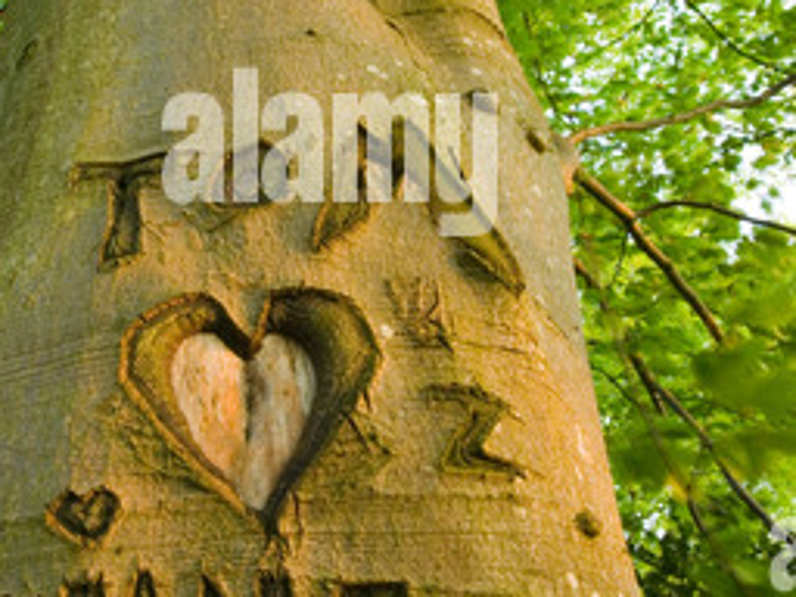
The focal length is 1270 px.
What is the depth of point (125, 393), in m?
1.065
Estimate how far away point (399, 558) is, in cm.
99.5
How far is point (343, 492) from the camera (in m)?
1.018
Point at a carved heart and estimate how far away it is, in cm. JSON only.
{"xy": [250, 387], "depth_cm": 111.8}
